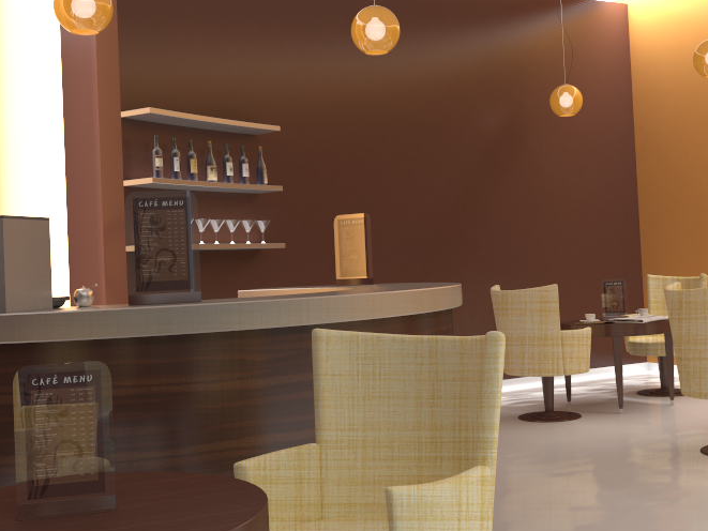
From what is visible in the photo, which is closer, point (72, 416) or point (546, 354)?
point (72, 416)

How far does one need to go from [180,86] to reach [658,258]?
204 inches

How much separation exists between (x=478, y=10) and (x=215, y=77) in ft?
9.88

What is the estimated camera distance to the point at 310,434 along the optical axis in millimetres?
3511

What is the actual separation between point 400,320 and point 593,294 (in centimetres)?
590

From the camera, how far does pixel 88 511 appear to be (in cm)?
218

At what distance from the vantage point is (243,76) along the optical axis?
713 centimetres

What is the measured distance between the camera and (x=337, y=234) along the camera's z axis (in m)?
5.59

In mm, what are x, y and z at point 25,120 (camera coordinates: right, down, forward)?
(-2201, -976, 6481)

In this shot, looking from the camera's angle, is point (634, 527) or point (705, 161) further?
point (705, 161)

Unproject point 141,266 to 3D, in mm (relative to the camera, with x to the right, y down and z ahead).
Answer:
(-770, 1, 3511)

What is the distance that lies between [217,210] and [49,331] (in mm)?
3699

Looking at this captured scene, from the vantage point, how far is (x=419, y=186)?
8334mm

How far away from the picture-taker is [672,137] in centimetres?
910

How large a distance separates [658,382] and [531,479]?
402 cm

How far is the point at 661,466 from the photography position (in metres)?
5.31

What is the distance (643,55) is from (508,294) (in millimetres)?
3860

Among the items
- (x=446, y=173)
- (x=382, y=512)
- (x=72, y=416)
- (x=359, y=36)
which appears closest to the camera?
(x=72, y=416)

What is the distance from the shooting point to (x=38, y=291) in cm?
354

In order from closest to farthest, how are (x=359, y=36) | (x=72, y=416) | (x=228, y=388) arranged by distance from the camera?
1. (x=72, y=416)
2. (x=228, y=388)
3. (x=359, y=36)

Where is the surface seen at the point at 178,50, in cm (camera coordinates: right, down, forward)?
(-122, -149, 664)

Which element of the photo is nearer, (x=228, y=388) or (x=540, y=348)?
(x=228, y=388)

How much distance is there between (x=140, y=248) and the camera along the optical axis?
3511 millimetres
